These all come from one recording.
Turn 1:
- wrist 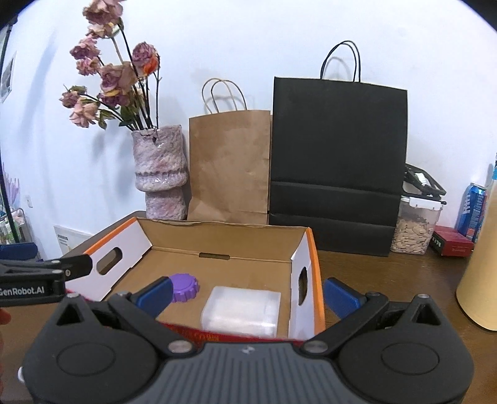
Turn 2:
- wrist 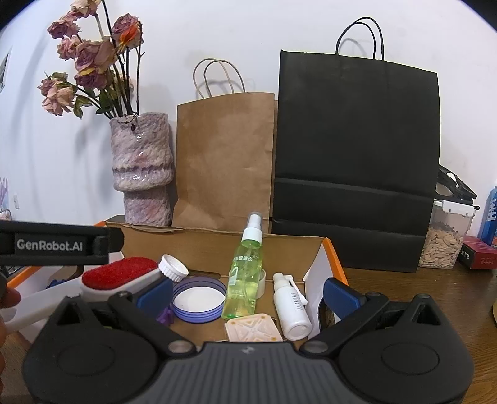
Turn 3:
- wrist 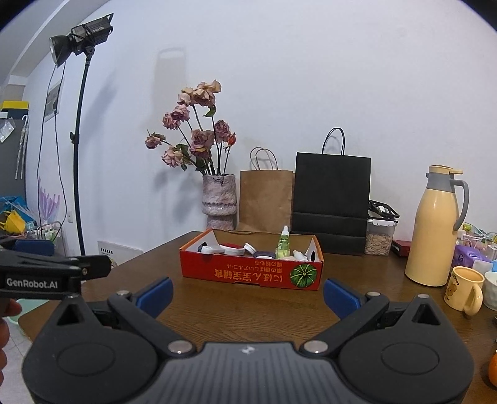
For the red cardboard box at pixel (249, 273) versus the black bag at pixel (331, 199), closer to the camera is the red cardboard box.
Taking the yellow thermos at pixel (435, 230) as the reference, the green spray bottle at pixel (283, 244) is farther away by 21cm.
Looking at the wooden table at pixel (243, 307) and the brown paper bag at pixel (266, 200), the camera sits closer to the wooden table.
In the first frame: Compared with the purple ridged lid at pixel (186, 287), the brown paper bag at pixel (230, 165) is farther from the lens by 17cm.
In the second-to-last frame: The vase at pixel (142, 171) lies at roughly 39cm from the camera.
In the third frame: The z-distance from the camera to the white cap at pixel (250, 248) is 70cm.
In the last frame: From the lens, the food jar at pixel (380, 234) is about 69cm away.
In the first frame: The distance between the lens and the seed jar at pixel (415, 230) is 38cm.
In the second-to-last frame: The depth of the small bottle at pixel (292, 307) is 22cm.
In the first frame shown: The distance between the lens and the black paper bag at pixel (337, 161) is 38cm.
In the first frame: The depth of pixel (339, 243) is 43cm.
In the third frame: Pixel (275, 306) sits 43cm from the camera.
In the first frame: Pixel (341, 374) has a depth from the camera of 4cm.
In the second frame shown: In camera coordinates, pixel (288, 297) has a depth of 24cm.
